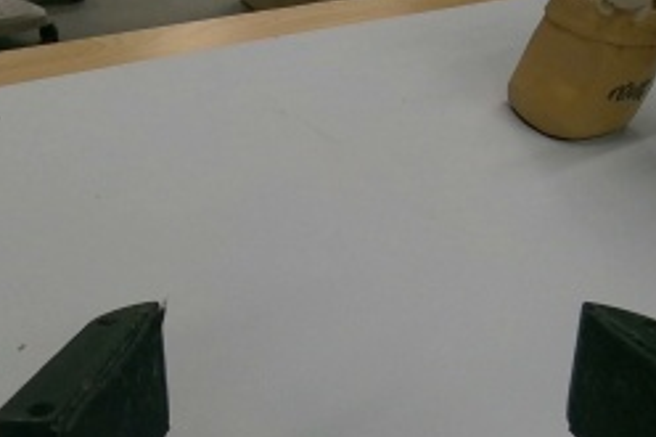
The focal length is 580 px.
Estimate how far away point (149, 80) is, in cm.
36.6
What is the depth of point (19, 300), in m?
0.235
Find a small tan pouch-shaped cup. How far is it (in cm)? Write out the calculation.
Pixel: (580, 80)
Edge pixels: (539, 25), (651, 80)
Size in pixels = √((651 - 539)² + (80 - 25)²) = 125 px
True size ≈ 7.2 cm
Depth = focal length · true size / size in pixels = 580 · 7.2 / 125 = 33.4 cm
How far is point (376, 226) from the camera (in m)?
0.284
